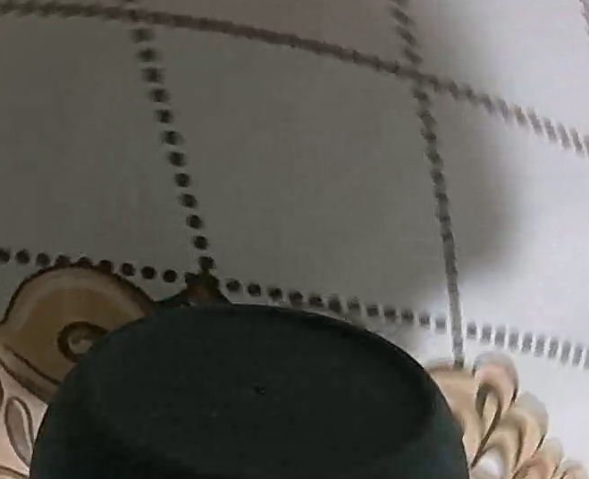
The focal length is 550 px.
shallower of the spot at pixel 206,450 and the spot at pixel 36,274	The spot at pixel 206,450.
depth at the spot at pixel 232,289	12.9cm.
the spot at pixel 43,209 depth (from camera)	11.6cm.
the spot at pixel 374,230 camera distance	13.2cm.
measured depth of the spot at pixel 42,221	11.7cm.
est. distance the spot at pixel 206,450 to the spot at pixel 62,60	9.1cm.
